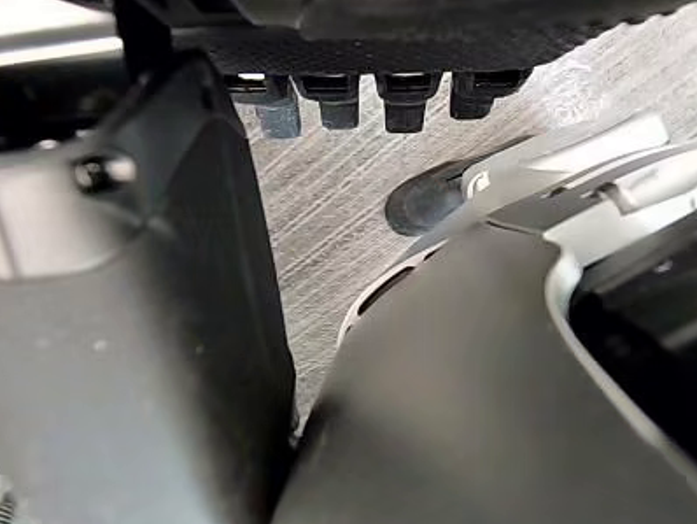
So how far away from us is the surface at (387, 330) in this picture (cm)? Depth: 8.7 cm.
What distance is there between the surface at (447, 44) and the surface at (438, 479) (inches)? About 2.5 in.
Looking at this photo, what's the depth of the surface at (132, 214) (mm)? Looks like 48 mm.
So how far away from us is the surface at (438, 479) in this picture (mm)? Close to 61 mm.
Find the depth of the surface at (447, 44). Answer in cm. Its depth is about 8.4 cm.
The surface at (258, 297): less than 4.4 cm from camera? No
